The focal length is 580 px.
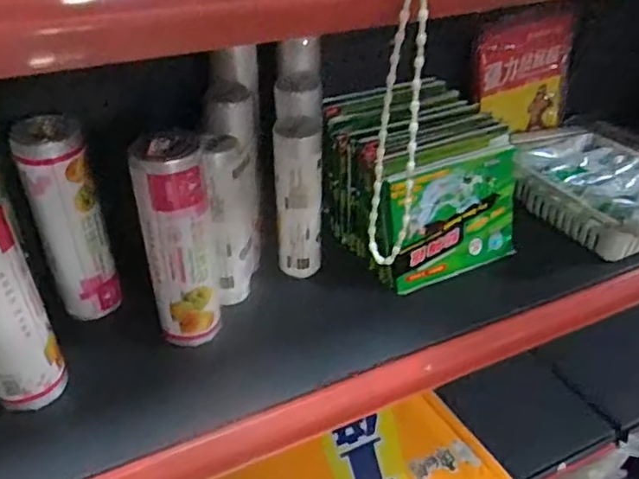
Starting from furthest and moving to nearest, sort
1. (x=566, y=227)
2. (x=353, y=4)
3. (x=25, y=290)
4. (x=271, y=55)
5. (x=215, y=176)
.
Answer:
1. (x=566, y=227)
2. (x=271, y=55)
3. (x=215, y=176)
4. (x=25, y=290)
5. (x=353, y=4)

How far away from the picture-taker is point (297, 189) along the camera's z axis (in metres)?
0.564

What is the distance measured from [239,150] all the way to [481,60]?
346 mm

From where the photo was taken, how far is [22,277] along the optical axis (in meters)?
0.431

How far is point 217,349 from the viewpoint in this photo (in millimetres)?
714

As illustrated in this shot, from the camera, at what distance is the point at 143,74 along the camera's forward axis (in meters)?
0.615

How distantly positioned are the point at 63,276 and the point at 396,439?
0.454m

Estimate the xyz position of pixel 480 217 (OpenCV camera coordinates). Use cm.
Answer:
(17.2, -2.4, 63.6)

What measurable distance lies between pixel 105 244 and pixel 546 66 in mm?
584

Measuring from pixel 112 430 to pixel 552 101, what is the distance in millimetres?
682

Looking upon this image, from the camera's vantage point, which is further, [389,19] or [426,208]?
[426,208]

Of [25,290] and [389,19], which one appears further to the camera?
[25,290]

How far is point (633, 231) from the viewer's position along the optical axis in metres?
0.598

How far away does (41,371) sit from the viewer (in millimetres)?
473

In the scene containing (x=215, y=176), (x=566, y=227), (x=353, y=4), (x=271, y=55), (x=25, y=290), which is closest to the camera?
(x=353, y=4)

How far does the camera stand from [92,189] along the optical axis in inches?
20.31

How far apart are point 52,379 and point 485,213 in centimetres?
46.0

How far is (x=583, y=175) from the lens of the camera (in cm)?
69.9

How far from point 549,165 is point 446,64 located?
17.4cm

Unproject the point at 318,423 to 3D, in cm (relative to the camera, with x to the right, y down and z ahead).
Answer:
(-0.1, 16.3, 51.5)

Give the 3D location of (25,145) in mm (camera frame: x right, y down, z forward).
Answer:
(-251, -80, 480)

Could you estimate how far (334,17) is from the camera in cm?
32.1

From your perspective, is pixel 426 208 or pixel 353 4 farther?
pixel 426 208
